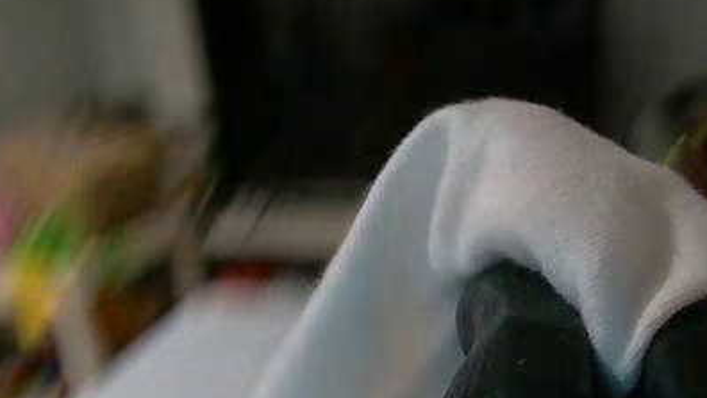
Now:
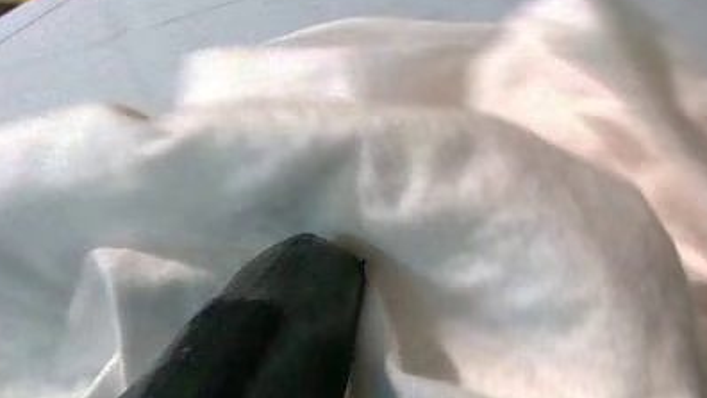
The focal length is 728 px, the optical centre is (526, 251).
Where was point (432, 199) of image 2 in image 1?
out of view
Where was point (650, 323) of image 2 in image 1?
out of view
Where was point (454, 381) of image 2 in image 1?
out of view
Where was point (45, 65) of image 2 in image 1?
out of view
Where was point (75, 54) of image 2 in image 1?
out of view
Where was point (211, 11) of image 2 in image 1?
out of view
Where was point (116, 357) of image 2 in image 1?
out of view
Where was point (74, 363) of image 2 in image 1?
out of view
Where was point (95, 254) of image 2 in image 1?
out of view
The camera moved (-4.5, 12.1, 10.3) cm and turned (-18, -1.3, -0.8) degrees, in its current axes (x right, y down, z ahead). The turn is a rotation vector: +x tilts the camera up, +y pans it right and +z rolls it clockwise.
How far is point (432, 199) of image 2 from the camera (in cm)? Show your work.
Match in image 1: out of view, so can't triangulate
Estimated depth ~ 8.9 cm
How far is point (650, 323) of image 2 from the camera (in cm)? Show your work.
Match in image 1: out of view, so can't triangulate
Estimated depth ~ 8.7 cm
